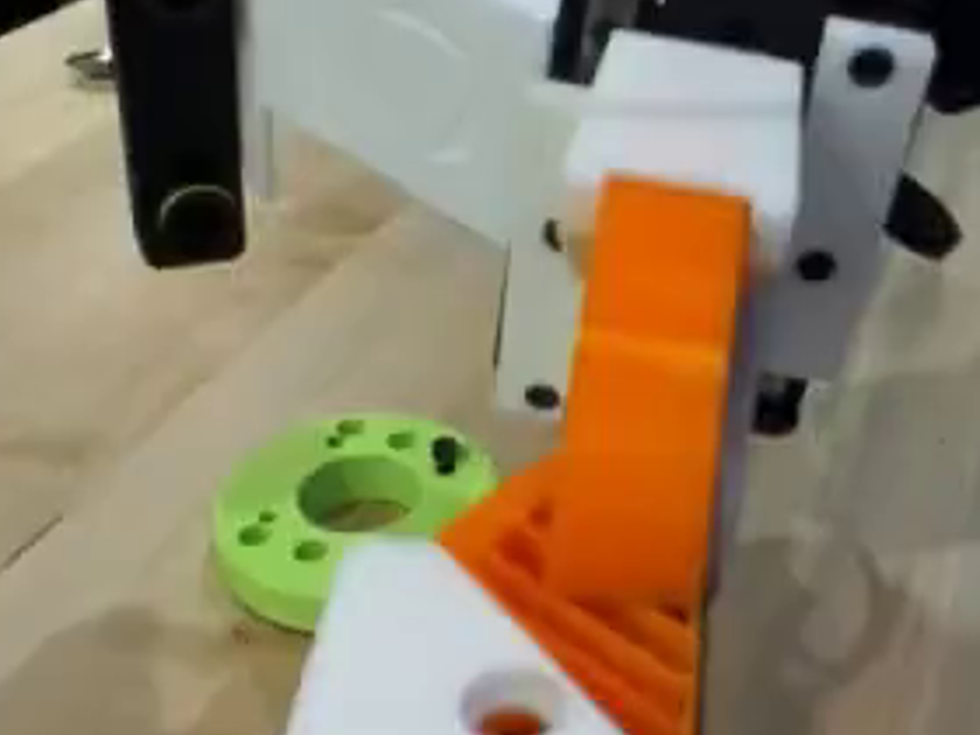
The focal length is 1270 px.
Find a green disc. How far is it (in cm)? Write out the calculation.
Location: (365, 477)
Edges: (229, 582), (434, 423)
Apparent size = √((434 - 229)² + (582 - 423)²) = 259 px
Real size ≈ 8.5 cm
Depth = focal length · real size / apparent size = 1270 · 8.5 / 259 = 41.7 cm
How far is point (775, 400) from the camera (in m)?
0.259
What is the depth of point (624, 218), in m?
0.161
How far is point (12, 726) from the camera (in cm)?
34.6
